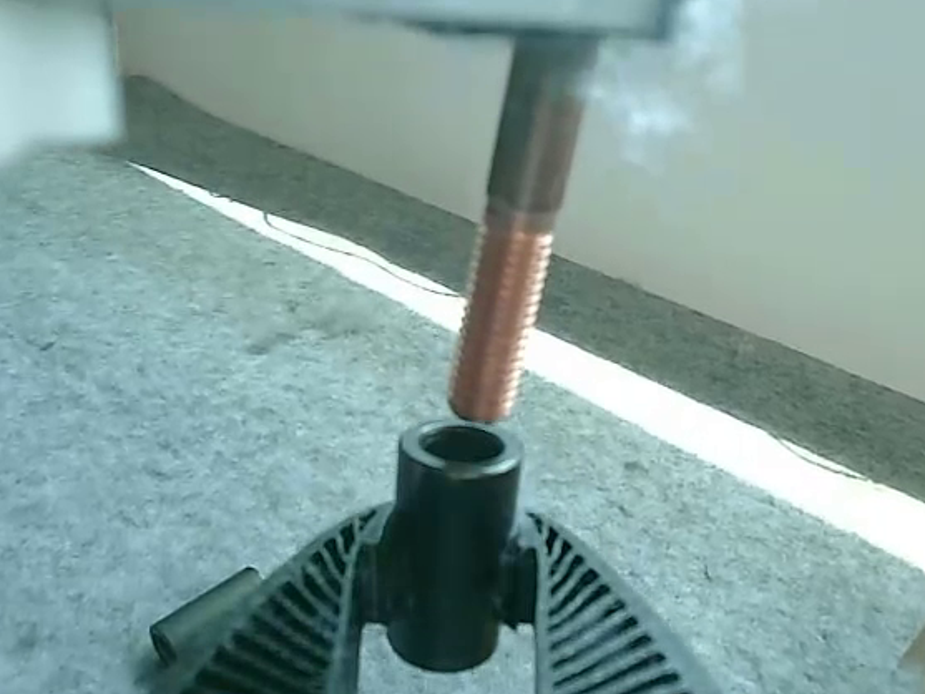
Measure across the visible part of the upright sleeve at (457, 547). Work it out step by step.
Real span ≈ 1.9 cm
Edges: (378, 538), (510, 554)
Span in pixels = √((510 − 378)² + (554 − 538)²) = 133 px
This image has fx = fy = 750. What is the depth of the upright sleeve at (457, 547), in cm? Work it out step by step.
Depth = focal length × real span ÷ span in pixels = 750 × 1.9 ÷ 133 = 10.7 cm
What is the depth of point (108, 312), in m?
0.380
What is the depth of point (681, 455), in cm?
35.8
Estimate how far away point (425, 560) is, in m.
0.106
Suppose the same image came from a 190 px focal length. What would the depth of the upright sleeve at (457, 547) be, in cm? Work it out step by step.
Depth = focal length × real span ÷ span in pixels = 190 × 1.9 ÷ 133 = 2.7 cm
